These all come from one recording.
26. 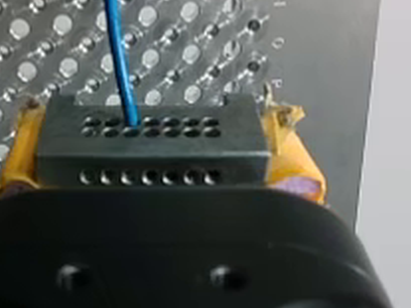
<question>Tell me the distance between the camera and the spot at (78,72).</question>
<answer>286 millimeters</answer>
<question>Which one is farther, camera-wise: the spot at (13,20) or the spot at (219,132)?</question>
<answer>The spot at (13,20)</answer>
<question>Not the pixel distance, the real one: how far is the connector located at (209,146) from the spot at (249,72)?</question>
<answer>188 millimeters</answer>
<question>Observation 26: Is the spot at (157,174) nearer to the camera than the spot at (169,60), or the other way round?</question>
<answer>The spot at (157,174)</answer>
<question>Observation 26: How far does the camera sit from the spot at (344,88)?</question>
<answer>319 millimeters</answer>
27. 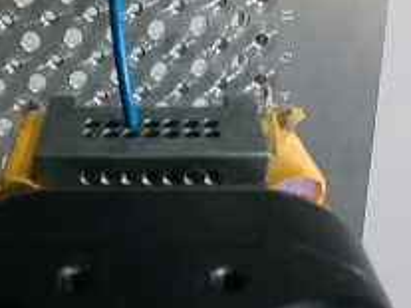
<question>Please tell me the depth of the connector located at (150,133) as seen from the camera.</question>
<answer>127 millimeters</answer>
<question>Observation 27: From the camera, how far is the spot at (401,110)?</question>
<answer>1124 millimeters</answer>
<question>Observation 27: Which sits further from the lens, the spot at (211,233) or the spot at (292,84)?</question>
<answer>The spot at (292,84)</answer>
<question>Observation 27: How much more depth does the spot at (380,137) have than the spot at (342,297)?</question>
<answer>1060 millimeters</answer>
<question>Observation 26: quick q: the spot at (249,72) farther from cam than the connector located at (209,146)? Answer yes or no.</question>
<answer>Yes</answer>
